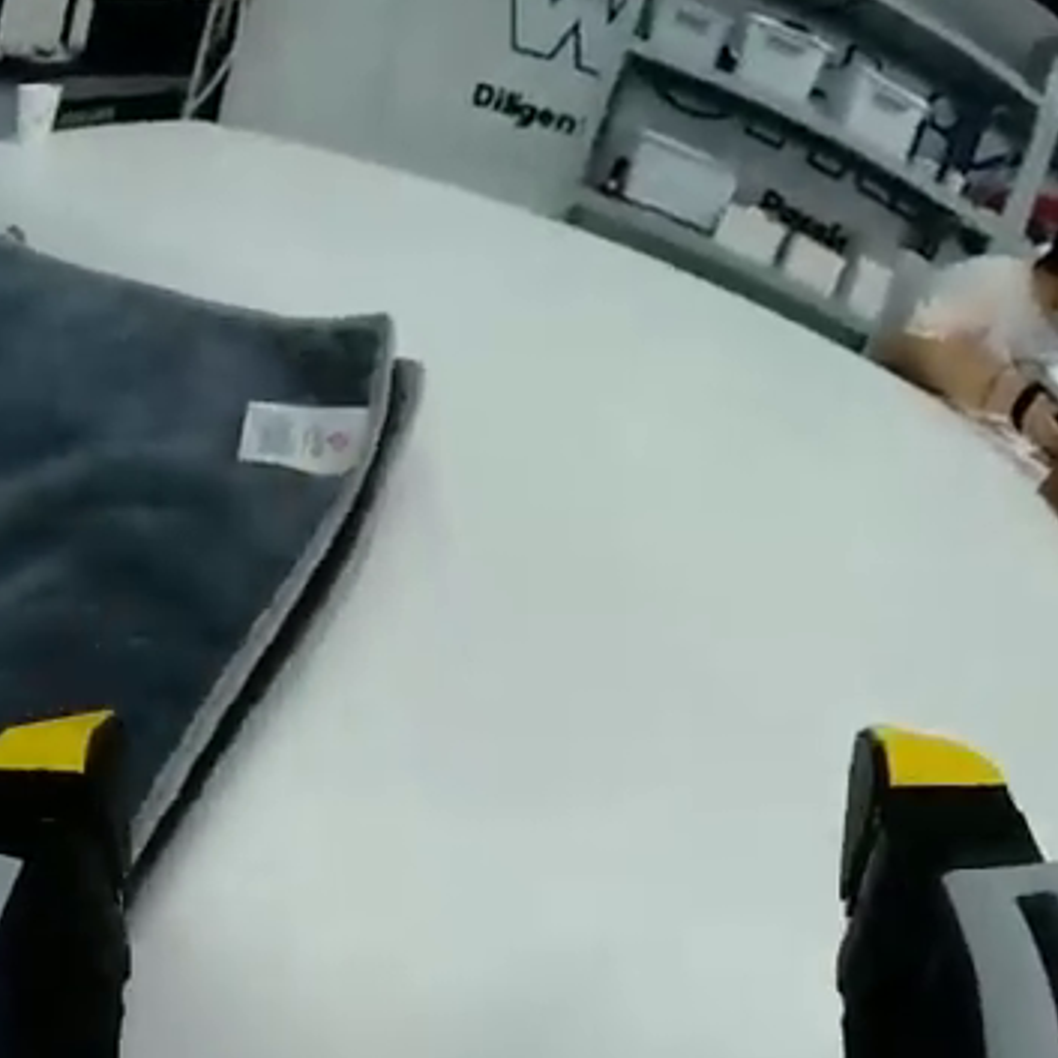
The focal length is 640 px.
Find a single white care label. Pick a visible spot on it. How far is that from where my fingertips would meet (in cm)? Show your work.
Where the fingertips would meet: pixel (524, 699), depth ≈ 12.8 cm
Single white care label: pixel (298, 433), depth ≈ 25.4 cm
Ahead = object depth - fingertip depth = 25.4 - 12.8 = 12.6 cm
Right of the fingertips ≈ -8.3 cm
Down from the fingertips ≈ -5.9 cm
Distance = √(ahead² + right² + down²) = √(12.6² + (-8.3)² + (-5.9)²) = 16.2 cm
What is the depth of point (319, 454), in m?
0.250
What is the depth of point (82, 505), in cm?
19.0
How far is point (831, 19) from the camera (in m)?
1.835
